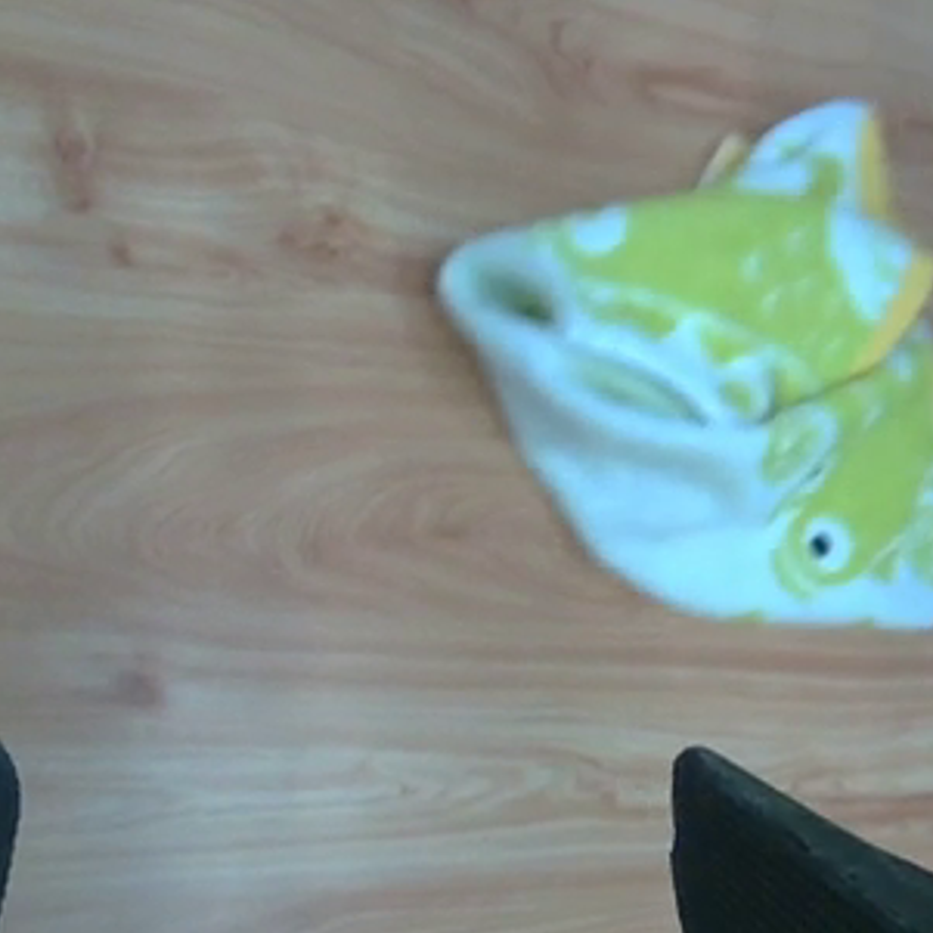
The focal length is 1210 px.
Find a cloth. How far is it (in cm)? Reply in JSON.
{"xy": [745, 423], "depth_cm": 43.6}
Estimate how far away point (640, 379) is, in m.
0.421
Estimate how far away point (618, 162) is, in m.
0.476
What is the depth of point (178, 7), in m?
0.404
